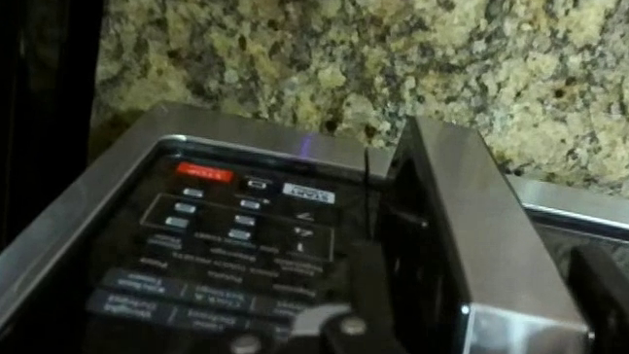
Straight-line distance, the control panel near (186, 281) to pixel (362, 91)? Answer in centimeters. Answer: That's roughly 19.1 cm.
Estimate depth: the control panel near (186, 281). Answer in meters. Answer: It's about 0.196 m away.
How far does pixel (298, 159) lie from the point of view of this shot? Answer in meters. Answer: 0.296 m, roughly.
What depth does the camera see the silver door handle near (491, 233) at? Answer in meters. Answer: Roughly 0.166 m from the viewpoint.
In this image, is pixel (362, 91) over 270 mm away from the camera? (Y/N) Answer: Y
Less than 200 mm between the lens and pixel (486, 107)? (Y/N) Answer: N
